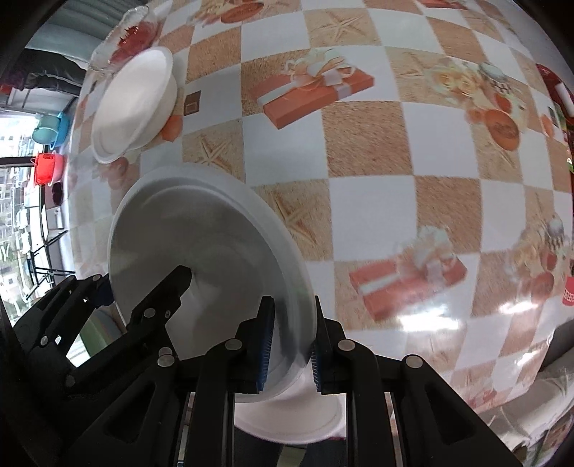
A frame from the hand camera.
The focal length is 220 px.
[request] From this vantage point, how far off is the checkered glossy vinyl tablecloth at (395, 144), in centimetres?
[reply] 13.5 centimetres
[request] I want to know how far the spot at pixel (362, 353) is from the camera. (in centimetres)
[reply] 6.9 centimetres
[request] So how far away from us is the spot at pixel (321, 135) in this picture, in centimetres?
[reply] 14.6 centimetres
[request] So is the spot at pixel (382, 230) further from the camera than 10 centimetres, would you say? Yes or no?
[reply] Yes
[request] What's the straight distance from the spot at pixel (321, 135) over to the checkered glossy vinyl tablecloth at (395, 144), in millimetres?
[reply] 55 millimetres
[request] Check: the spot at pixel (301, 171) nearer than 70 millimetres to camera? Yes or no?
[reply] No
